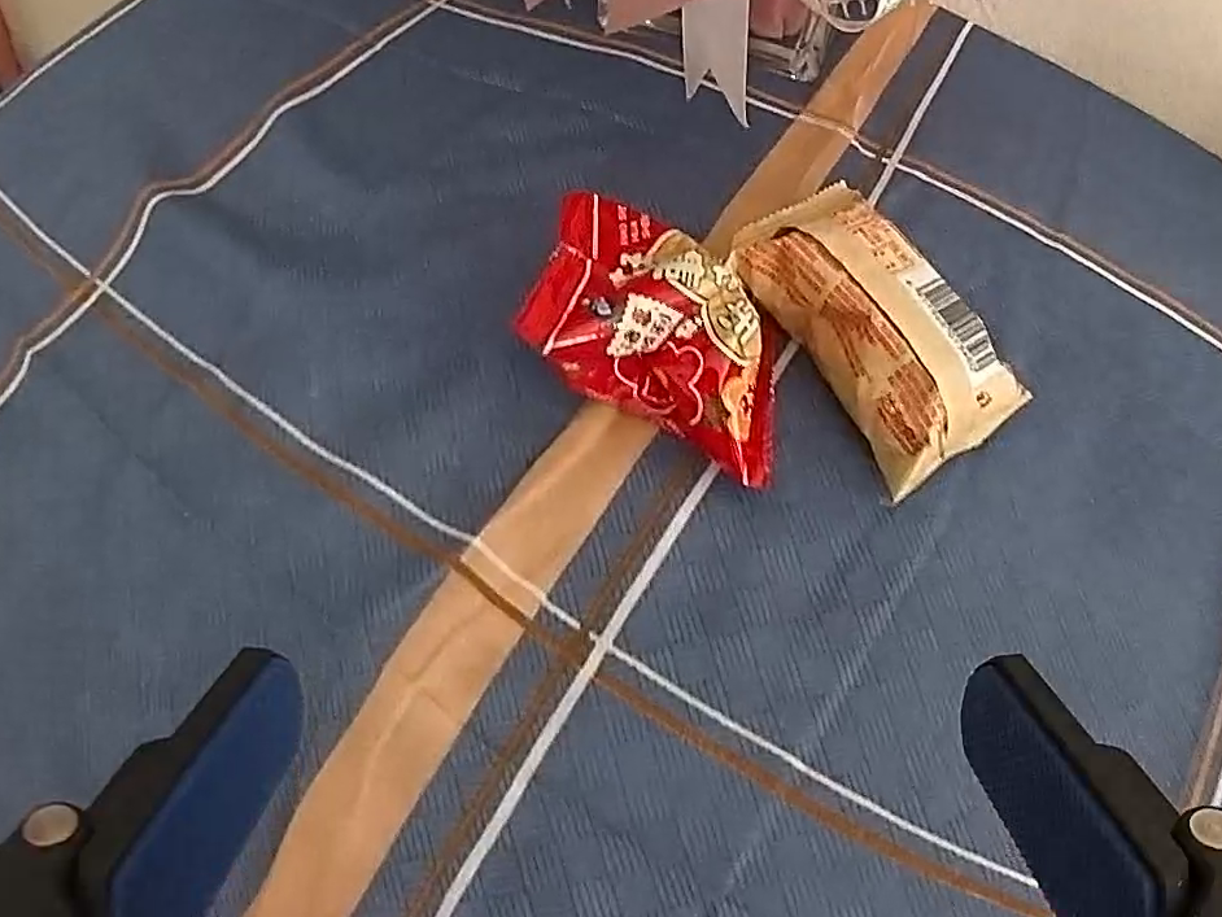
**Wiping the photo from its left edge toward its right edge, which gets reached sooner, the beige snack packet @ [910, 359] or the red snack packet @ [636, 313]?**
The red snack packet.

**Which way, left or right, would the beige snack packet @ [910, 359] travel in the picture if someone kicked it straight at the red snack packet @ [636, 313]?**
Left.

